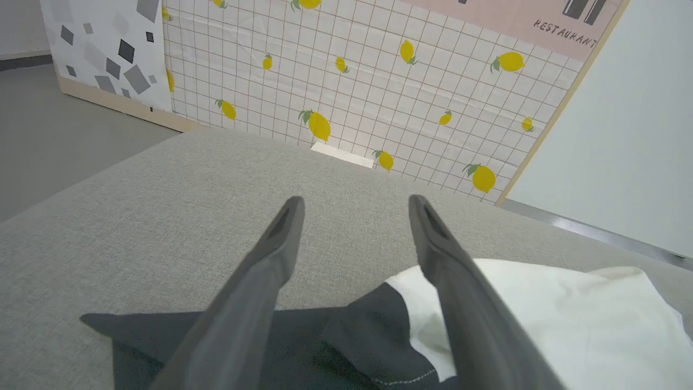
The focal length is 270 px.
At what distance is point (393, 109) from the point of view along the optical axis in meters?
0.807

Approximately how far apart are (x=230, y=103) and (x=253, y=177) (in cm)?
69.8

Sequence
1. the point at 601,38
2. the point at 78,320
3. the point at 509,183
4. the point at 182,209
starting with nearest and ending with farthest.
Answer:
the point at 78,320 → the point at 182,209 → the point at 601,38 → the point at 509,183

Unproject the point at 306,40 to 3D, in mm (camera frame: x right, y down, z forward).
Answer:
(-107, -410, 761)

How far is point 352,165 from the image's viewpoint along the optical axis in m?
0.405

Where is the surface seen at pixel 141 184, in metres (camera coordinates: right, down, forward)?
(-0.213, 0.000, 0.278)

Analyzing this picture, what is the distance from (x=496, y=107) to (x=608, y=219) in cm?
75.6

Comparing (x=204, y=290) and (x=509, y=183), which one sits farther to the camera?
(x=509, y=183)

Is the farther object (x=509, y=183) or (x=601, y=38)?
(x=509, y=183)

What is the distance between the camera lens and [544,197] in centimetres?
101.4

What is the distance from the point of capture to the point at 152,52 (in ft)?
2.816

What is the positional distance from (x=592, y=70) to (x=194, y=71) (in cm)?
125.5

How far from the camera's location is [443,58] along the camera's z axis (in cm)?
71.3

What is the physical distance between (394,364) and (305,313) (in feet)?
0.222

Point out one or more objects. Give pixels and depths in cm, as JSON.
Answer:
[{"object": "lemon-print grid backdrop", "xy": [352, 82], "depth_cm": 79.1}, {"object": "pink sign", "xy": [566, 32], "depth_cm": 62.7}]

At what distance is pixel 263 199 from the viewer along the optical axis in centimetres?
28.8

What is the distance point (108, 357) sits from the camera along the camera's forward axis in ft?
0.485

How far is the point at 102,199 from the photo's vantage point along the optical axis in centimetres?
25.1
